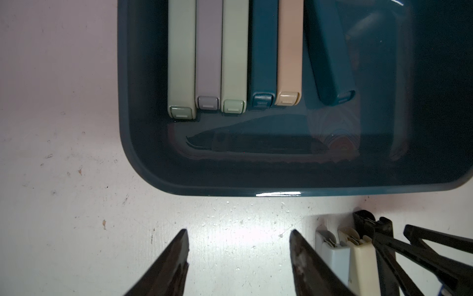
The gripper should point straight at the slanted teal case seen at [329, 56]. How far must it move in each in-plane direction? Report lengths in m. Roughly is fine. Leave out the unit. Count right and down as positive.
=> (0.11, -0.09)
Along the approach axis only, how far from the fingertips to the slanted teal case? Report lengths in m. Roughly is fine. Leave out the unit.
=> 0.15
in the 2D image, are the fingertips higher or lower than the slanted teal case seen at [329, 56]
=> lower
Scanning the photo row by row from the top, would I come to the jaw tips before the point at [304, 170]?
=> no
